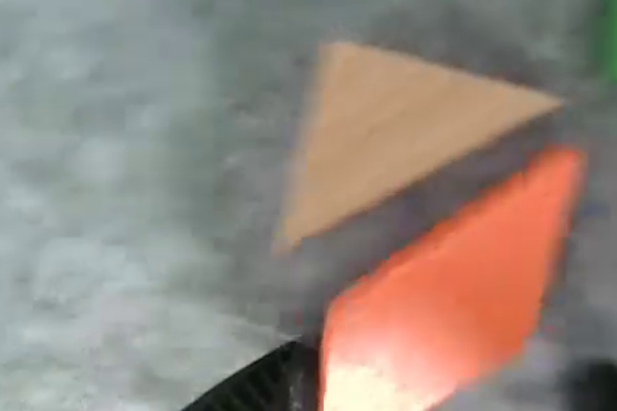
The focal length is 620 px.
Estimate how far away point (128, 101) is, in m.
0.104
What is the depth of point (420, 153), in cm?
9.9
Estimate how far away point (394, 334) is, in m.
0.102
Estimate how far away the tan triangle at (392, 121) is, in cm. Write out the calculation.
True size ≈ 2.4 cm
Edge pixels: (351, 42), (422, 177)
Size in pixels = √((422 − 351)² + (177 − 42)²) = 153 px
Distance from the camera = focal length × true size / size in pixels = 620 × 2.4 / 153 = 9.7 cm
